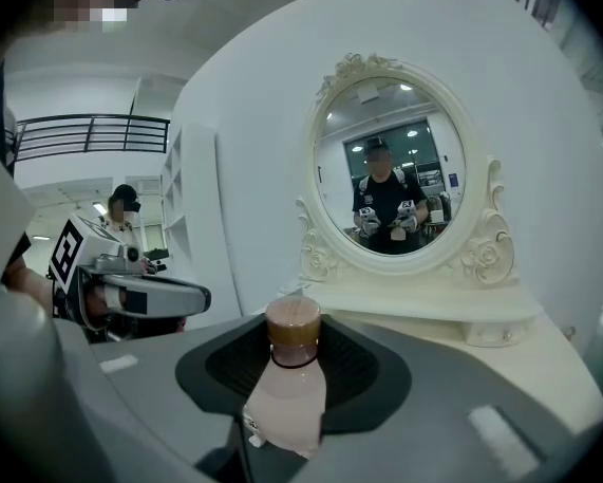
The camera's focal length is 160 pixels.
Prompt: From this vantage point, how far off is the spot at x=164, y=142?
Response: approx. 220.5 cm

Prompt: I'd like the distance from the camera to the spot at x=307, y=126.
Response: approx. 48.2 cm

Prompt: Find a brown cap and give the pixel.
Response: x=294, y=326

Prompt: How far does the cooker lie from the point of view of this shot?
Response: I'd need a view that shows the cooker, and this one doesn't.

